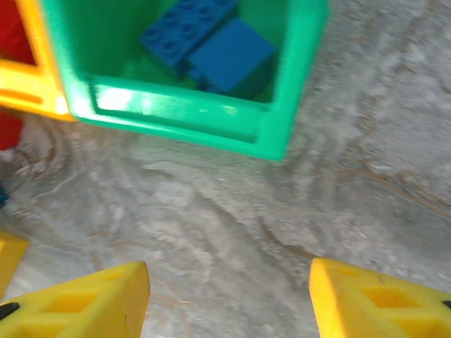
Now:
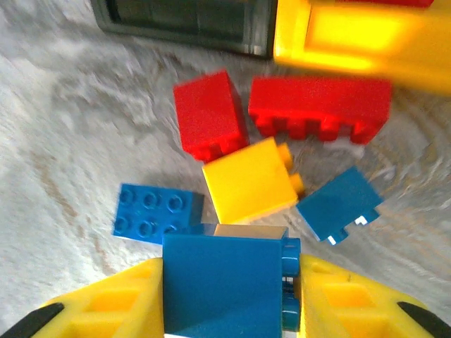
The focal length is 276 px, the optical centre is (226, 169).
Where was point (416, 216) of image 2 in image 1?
[37, 200]
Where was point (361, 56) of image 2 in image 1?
out of view
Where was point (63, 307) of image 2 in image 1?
on the gripper
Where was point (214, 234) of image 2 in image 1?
moved
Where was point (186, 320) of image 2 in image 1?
moved
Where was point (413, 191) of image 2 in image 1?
[38, 182]
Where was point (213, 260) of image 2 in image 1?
out of view
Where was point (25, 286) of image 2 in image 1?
out of view
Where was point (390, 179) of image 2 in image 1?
[25, 175]
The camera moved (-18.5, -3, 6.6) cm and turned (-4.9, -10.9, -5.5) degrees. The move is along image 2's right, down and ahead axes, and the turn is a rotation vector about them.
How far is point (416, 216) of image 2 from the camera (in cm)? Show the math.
Same point in image 1: (37, 200)
Lens distortion: small
Corrected for the turn = (37, 200) rotated by (4.9, 10.9, 5.5) degrees = (106, 160)
Parallax in x = 106 - 416 = -310 px
Pixels from centre = 106 - 226 = -120 px
Depth = (focal length * move right - pixels from centre * move ahead) / parallax = (276 * (-18.5) - (-120) * 6.6) / (-310) = (-5106 - (-792)) / (-310) = -4314 / (-310) = 13.9 cm
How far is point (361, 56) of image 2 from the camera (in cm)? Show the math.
Same point in image 1: out of view, so can't triangulate
Depth ≈ 12.3 cm
